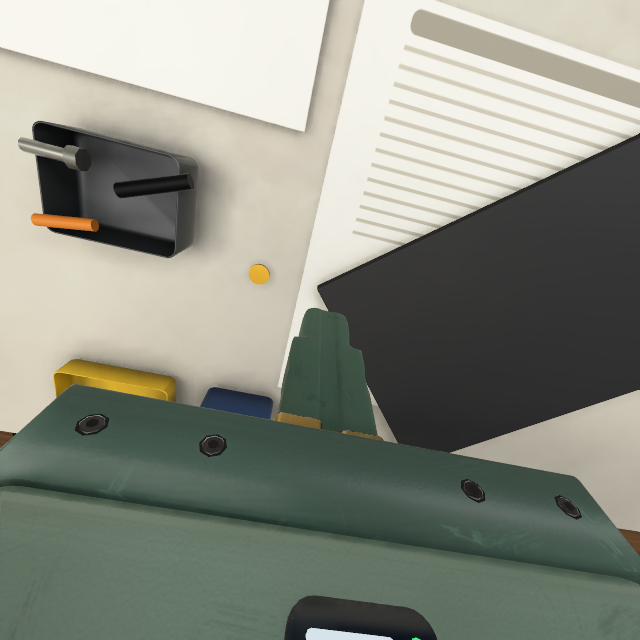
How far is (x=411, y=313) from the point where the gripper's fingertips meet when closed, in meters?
0.275

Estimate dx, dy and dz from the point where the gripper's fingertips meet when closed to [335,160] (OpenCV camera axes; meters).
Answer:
(0.016, -0.177, 0.185)

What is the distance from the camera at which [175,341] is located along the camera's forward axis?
435 mm

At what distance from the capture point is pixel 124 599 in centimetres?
3.5

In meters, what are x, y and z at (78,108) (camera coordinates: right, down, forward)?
(-0.246, -0.216, 0.319)

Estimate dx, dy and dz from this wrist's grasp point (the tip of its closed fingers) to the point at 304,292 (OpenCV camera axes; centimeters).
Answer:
(-2.1, -3.9, 25.0)

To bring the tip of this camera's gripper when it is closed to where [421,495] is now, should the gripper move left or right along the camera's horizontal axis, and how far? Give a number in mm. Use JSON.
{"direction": "right", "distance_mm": 18}

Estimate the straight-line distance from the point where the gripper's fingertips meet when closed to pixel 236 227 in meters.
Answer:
0.265

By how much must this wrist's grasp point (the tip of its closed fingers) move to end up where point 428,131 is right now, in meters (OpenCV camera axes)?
(0.113, -0.201, 0.175)

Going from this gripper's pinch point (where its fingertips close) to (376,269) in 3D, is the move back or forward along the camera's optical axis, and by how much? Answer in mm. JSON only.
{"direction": "forward", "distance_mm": 223}

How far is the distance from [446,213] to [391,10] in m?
0.195

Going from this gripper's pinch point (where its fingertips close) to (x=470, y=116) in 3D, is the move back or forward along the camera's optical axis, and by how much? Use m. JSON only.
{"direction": "forward", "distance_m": 0.169}

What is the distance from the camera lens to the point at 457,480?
6.2 centimetres

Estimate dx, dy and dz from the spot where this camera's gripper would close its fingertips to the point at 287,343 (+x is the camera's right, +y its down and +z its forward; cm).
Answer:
(-4.6, 2.9, 28.2)

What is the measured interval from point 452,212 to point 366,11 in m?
0.208

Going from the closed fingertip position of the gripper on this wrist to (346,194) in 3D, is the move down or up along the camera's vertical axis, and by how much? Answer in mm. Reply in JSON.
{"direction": "up", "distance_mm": 146}

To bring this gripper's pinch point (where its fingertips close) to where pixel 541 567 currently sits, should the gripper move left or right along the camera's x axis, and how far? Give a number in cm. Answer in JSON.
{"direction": "right", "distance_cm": 3.6}

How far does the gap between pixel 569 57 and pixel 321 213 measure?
0.279 m

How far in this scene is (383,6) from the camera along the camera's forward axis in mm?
285

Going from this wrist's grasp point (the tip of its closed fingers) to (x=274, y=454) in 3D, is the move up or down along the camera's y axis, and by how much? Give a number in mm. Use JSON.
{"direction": "down", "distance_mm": 21}
